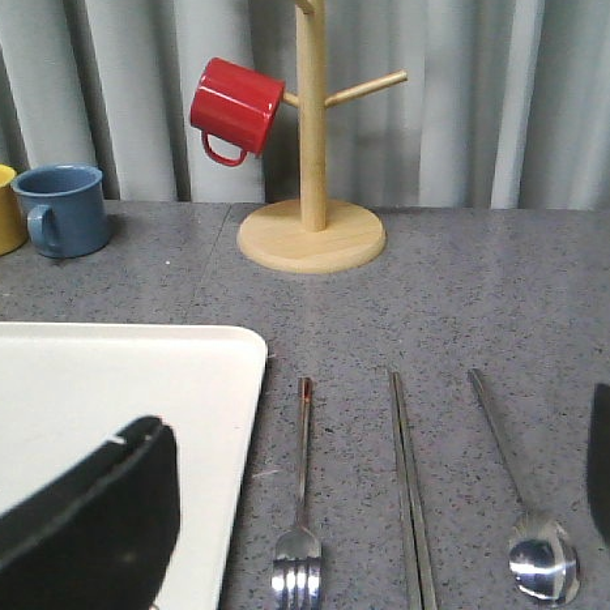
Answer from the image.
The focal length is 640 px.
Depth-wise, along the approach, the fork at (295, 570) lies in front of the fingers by 16 centimeters.
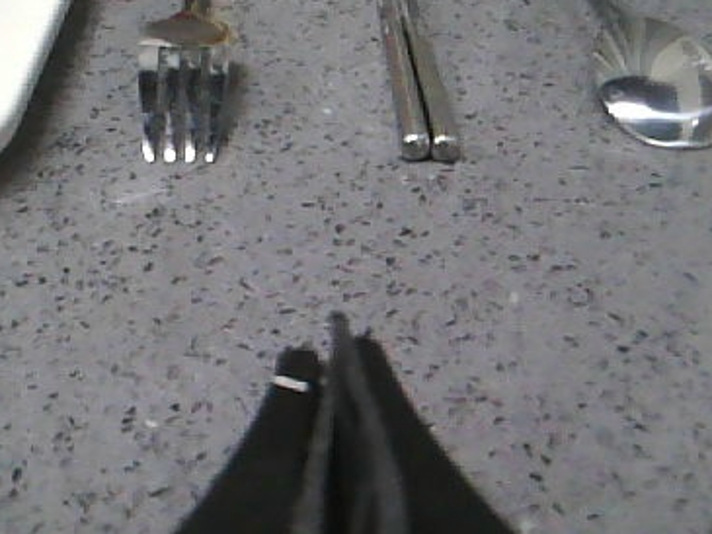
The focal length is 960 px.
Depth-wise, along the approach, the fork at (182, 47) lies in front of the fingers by 14 centimeters.
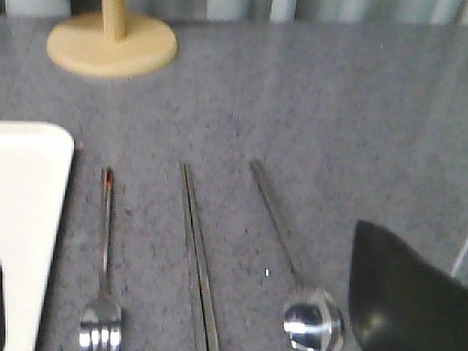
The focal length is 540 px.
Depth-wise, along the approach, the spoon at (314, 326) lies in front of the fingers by 18 centimeters.
